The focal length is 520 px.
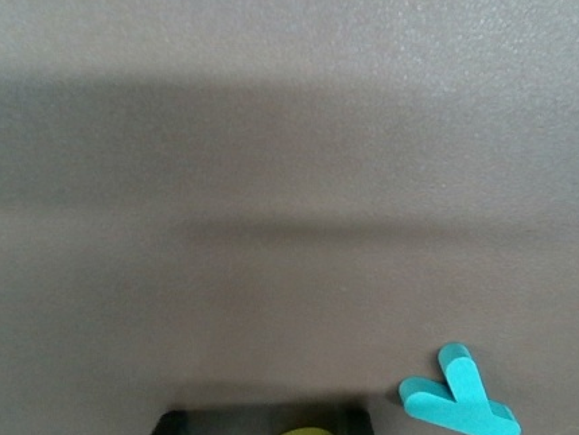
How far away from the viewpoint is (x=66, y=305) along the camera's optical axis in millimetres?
141

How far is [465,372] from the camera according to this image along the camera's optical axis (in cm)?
13.8

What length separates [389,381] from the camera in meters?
0.15

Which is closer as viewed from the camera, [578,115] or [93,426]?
[578,115]

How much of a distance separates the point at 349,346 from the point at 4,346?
0.315ft

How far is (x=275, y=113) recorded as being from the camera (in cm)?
12.8

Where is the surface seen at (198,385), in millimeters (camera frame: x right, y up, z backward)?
(-26, -48, -147)

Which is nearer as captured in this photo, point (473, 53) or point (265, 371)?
point (473, 53)

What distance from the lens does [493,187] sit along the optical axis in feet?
0.43

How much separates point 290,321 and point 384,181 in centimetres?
4.6

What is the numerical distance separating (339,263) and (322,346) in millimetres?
25

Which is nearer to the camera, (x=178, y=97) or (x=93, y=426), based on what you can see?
(x=178, y=97)

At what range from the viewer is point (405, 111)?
12.8 centimetres

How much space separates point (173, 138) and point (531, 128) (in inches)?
3.48

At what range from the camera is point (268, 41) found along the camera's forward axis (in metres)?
0.12

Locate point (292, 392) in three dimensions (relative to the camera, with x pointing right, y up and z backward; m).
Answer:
(0.001, -0.050, -0.148)

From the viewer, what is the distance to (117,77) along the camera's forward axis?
0.13 meters

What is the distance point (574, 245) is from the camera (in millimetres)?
136

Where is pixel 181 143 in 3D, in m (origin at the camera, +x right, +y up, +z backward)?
(-0.027, 0.018, -0.130)

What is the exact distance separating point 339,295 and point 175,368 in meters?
0.05
